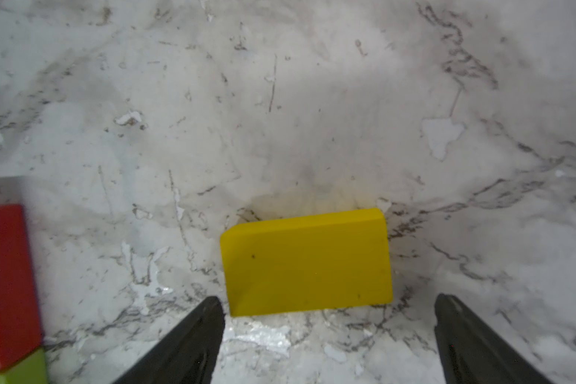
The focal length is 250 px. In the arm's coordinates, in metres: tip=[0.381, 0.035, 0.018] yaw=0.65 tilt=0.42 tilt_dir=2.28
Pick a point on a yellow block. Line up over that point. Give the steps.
Yellow block: pixel (313, 262)
Going straight down, the gripper lands at: (325, 312)
Error right in the picture ≈ -0.003 m
Error up in the picture ≈ 0.020 m
Picture right, in the arm's axes = (cos(yaw), sin(yaw)) = (cos(0.65), sin(0.65)) = (0.796, 0.605)
Picture up, in the arm's axes = (-sin(yaw), cos(yaw)) = (-0.605, 0.796)
Move = error right × picture right + error up × picture up = -0.003 × (0.796, 0.605) + 0.020 × (-0.605, 0.796) = (-0.014, 0.014) m
Target = tip + move = (0.381, 0.035) + (-0.014, 0.014) = (0.367, 0.049) m
Length of the move = √((-0.014)² + 0.014²) = 0.01980 m
Already lined up (within 0.02 m)? 0.01980 < 0.02, so yes
